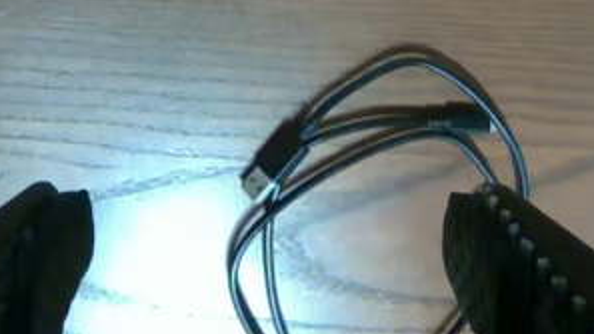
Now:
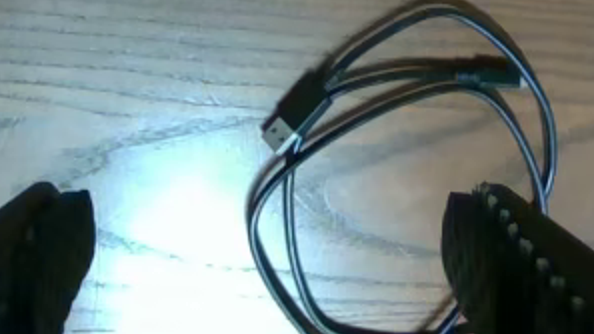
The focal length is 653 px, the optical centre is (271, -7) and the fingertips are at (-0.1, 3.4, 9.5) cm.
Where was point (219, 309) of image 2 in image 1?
out of view
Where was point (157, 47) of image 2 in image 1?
[138, 100]
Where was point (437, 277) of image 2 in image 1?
[415, 321]
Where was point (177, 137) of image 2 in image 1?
[157, 187]
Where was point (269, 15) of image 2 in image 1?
[246, 67]
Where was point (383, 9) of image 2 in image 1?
[356, 59]
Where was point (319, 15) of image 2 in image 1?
[294, 66]
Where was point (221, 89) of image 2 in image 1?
[200, 140]
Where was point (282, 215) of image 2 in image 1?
[262, 263]
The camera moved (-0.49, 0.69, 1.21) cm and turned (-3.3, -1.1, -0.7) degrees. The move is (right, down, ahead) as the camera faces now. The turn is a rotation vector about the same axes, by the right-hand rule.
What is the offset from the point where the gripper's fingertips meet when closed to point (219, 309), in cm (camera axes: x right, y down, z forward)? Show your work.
Match in image 1: out of view, so can't triangulate
Depth ~ 29.7 cm
Right of the camera = (x - centre x) * depth / focal length = (219 - 271) * 29.7 / 653 = -2.4 cm
Down from the camera = (y - centre y) * depth / focal length = (309 - (-7)) * 29.7 / 653 = 14.4 cm
Offset = (right, down, depth) - fingertips = (-2.4, 14.4, 29.7) - (-0.1, 3.4, 9.5) = (-2.3, 11.0, 20.2) cm
Between the fingers? no
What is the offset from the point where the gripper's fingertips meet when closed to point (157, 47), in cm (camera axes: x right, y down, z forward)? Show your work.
Match in image 1: (138, 100)
Lens distortion: small, but the shift is too small to rely on once the turn is undone
Depth ~ 27.4 cm
Right of the camera = (x - centre x) * depth / focal length = (157 - 271) * 27.4 / 653 = -4.8 cm
Down from the camera = (y - centre y) * depth / focal length = (47 - (-7)) * 27.4 / 653 = 2.3 cm
Offset = (right, down, depth) - fingertips = (-4.8, 2.3, 27.4) - (-0.1, 3.4, 9.5) = (-4.7, -1.1, 17.9) cm
Between the fingers? no
